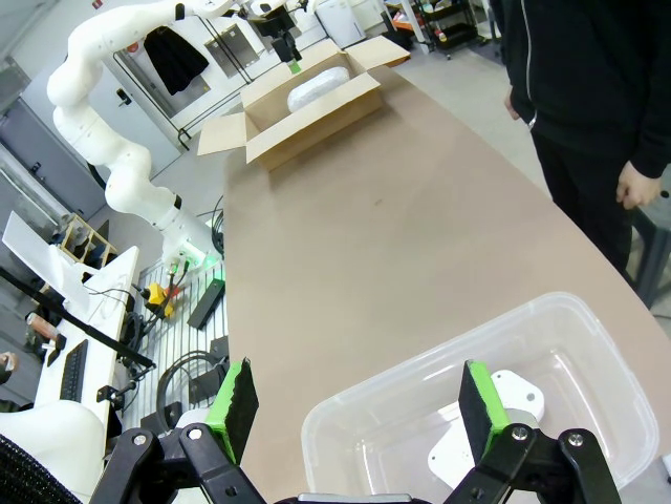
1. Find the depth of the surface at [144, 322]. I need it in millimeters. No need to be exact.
~1029 mm
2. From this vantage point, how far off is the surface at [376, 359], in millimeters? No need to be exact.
~512 mm
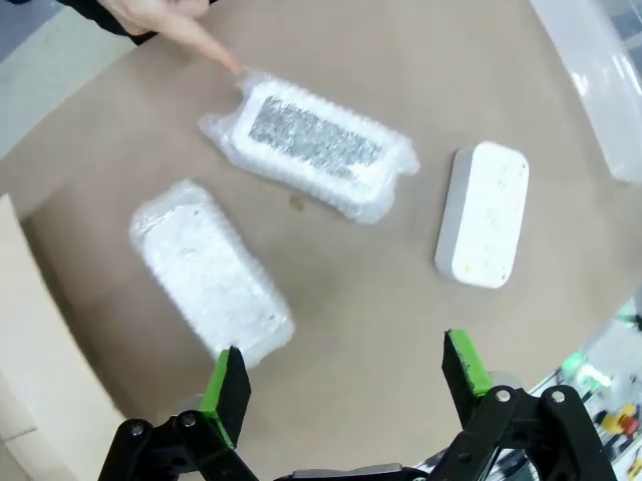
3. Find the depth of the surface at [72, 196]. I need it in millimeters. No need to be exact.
~329 mm
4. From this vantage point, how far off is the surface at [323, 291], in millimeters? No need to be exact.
~362 mm
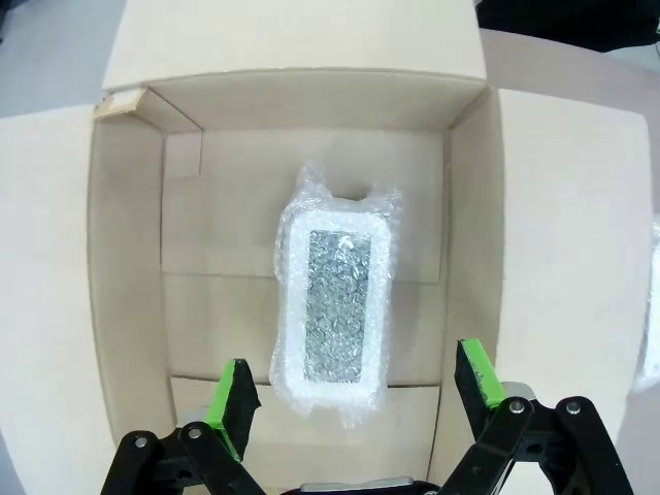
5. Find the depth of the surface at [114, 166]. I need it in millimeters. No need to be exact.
~225 mm
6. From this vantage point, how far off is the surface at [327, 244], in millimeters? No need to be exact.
~247 mm
